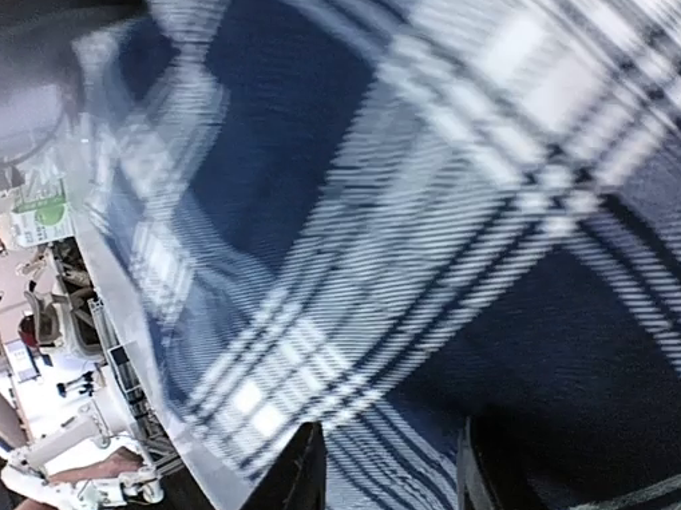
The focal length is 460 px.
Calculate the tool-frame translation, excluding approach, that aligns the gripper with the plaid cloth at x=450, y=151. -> right by 0.9 centimetres, up by 6.6 centimetres
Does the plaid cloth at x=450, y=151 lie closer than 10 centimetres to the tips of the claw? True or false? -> true
